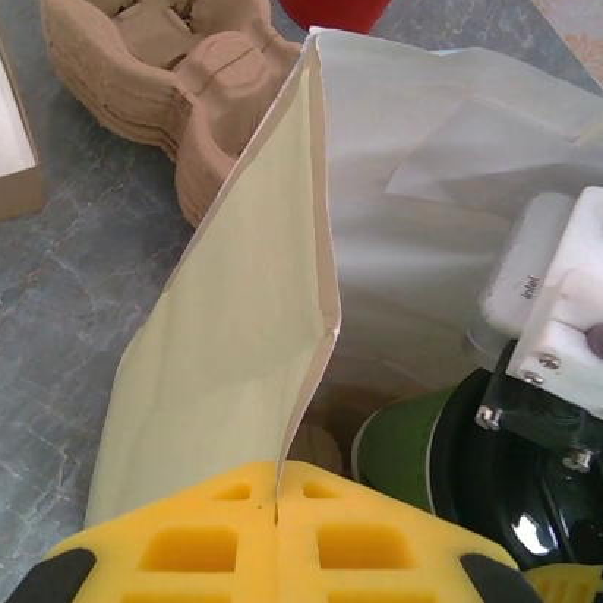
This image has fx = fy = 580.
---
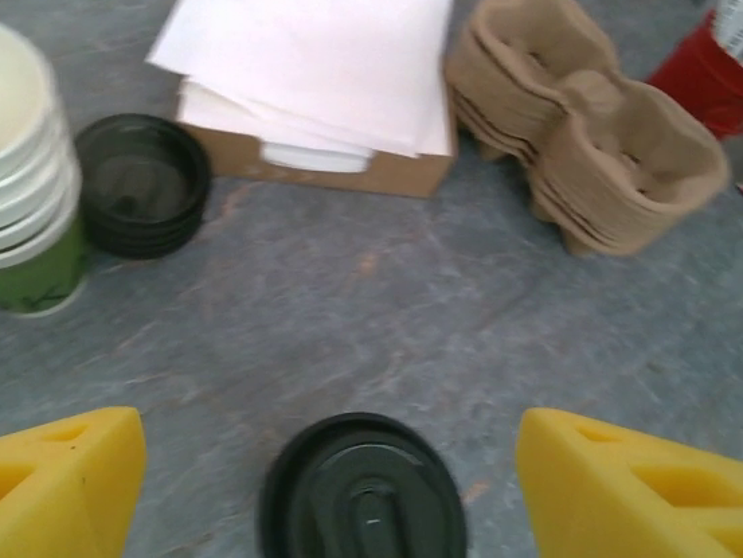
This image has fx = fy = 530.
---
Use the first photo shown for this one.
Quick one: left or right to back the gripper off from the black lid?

Left.

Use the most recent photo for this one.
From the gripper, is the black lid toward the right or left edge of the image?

Left.

